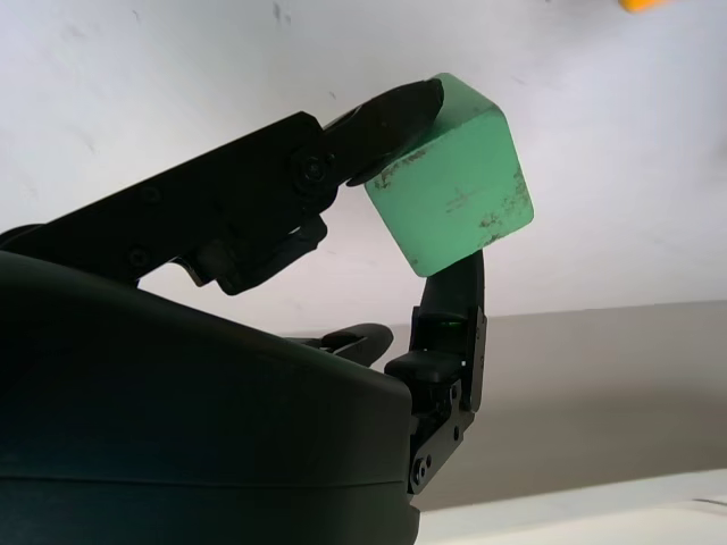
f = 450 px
### how far away is the surface at x=61, y=31 from the camera in this shot
I need it in millimetres.
243

### depth of the surface at x=165, y=69
I need it in millimetres.
270

### What's the range from the camera to the surface at x=491, y=282, in millimetres?
605

### Estimate, in the real 3D scene, the distance from the surface at x=491, y=282 to the surface at x=626, y=359. I need it in millimetres.
390

### i need the depth for the surface at x=626, y=359
I need it in millimetres.
807

### Can you tell me whether the surface at x=585, y=525 or the surface at x=357, y=225 is closer to the camera?
surface at x=357, y=225

### Give the depth of the surface at x=303, y=18 relative to the camera. I need it in millimetres.
252

### Please give distance of the surface at x=303, y=18 from the surface at x=165, y=69. I need it in millimetres.
92

